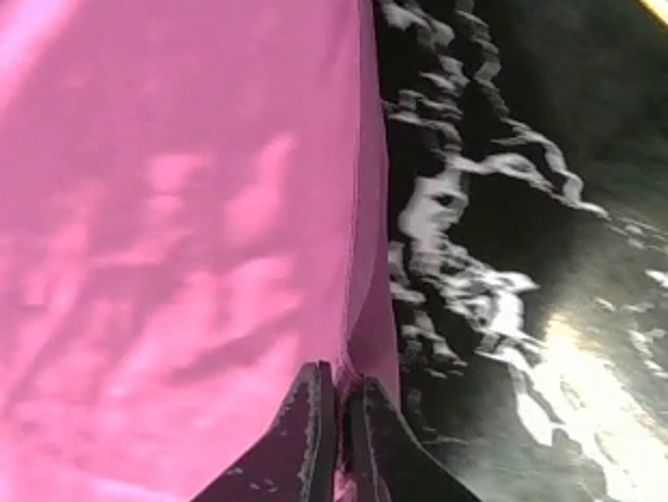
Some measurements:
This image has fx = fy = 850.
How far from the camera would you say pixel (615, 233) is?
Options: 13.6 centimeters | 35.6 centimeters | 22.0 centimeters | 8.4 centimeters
22.0 centimeters
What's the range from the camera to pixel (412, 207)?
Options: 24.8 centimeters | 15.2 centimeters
24.8 centimeters
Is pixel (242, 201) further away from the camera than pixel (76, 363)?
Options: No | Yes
No
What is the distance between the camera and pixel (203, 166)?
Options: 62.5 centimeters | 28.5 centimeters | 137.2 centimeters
28.5 centimeters
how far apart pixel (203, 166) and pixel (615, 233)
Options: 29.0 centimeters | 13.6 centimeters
13.6 centimeters
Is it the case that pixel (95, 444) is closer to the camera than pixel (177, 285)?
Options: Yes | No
No
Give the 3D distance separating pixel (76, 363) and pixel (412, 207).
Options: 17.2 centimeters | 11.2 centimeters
17.2 centimeters
